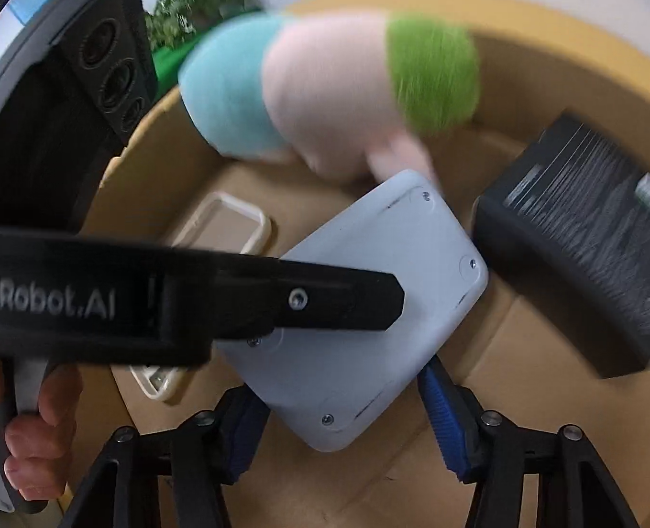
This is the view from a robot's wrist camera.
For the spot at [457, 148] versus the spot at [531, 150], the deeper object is the spot at [457, 148].
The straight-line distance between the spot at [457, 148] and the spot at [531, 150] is 7.3cm.
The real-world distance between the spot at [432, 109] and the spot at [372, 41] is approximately 4.1cm.
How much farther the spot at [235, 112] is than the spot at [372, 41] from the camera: 4.8cm.
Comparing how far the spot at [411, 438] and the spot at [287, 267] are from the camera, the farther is the spot at [411, 438].
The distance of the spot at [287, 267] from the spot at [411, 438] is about 10.4cm.
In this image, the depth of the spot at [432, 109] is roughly 10.4cm.
